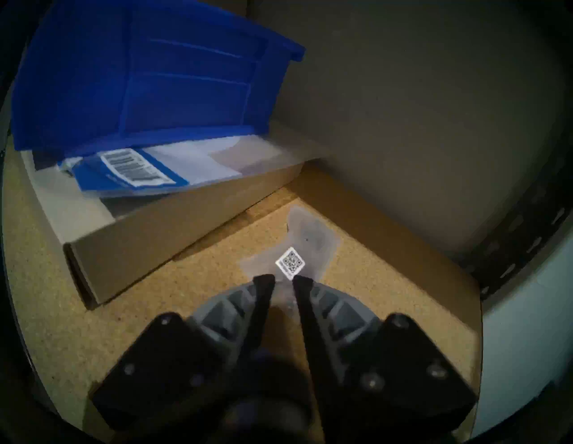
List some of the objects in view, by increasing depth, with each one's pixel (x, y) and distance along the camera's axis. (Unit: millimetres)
- cardboard box: [105, 246]; 76 mm
- blue white package: [179, 166]; 106 mm
- clear plastic bag: [316, 244]; 172 mm

